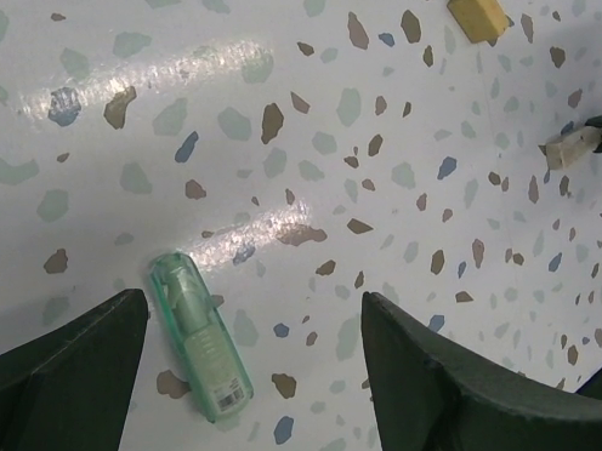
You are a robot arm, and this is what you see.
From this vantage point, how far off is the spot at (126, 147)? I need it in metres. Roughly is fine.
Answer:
0.20 m or so.
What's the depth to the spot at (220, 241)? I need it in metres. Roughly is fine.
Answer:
The depth is 0.23 m.
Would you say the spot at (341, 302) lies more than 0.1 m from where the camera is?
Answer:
yes
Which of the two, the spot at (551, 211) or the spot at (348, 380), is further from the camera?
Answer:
The spot at (551, 211).
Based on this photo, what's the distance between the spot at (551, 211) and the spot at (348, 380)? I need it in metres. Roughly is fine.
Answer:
About 0.21 m, straight-line.
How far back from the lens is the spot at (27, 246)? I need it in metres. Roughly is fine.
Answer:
It's about 0.18 m away.
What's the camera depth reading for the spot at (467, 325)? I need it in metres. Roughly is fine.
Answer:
Roughly 0.33 m.
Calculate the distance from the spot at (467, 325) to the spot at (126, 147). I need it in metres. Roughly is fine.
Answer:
Somewhere around 0.25 m.
